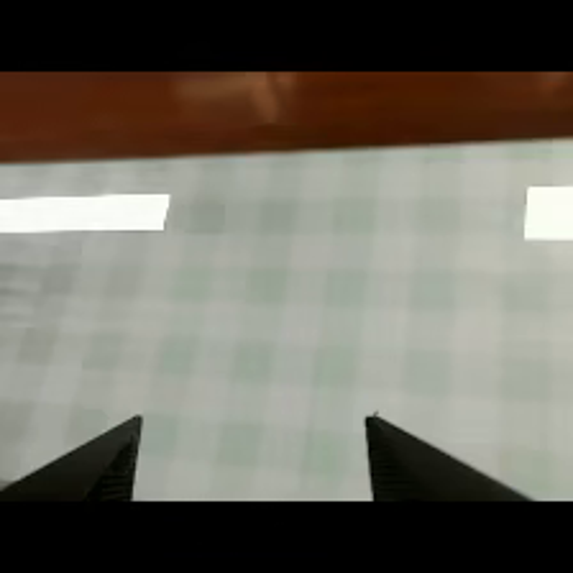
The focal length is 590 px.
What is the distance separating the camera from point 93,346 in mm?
638

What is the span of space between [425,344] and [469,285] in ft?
0.235

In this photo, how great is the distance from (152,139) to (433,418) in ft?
1.539

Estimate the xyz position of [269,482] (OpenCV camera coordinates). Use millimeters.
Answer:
(19, 148, 530)

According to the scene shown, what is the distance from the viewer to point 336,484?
1.691 feet

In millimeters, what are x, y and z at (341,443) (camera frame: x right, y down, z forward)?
(84, 114, 530)

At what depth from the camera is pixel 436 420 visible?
1.698 feet

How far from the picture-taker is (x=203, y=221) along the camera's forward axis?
66.4 cm

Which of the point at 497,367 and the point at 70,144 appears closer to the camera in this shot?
the point at 497,367

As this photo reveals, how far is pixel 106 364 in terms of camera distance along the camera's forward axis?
624 mm

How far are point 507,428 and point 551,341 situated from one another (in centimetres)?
8.8

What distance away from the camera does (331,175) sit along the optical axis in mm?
642

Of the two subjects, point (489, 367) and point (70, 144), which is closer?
point (489, 367)

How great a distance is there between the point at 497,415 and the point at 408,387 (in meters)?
0.078

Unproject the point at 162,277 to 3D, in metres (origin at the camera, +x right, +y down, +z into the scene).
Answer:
(-0.096, -0.045, 0.650)

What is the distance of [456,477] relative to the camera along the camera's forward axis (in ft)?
0.473

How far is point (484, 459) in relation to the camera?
0.496m

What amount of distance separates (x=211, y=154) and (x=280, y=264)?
18.5 cm

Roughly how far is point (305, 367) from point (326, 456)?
0.088 metres

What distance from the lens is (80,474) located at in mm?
144
